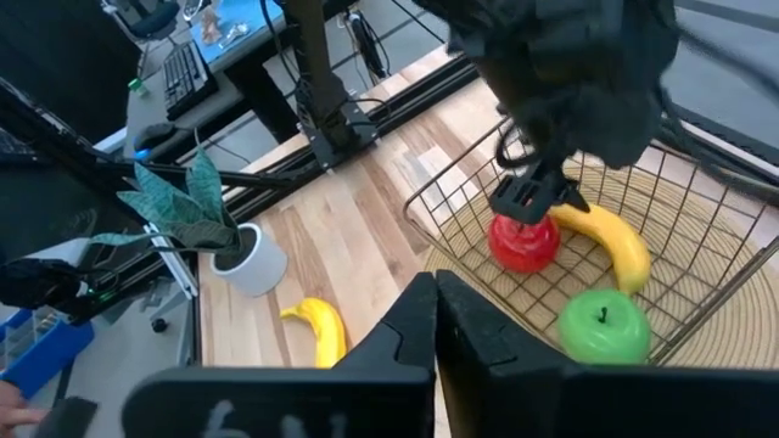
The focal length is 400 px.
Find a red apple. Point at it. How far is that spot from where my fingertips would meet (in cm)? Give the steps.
Where the fingertips would meet: pixel (433, 289), depth ≈ 10.9 cm
Red apple: pixel (523, 245), depth ≈ 43.9 cm
Forward = object depth - fingertip depth = 43.9 - 10.9 = 33.0 cm
Right of the fingertips ≈ 13.3 cm
Down from the fingertips ≈ 0.7 cm
Distance = √(forward² + right² + down²) = √(33.0² + 13.3² + 0.7²) = 35.6 cm
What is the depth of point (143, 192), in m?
0.56
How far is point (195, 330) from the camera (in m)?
0.67
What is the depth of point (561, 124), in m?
0.31
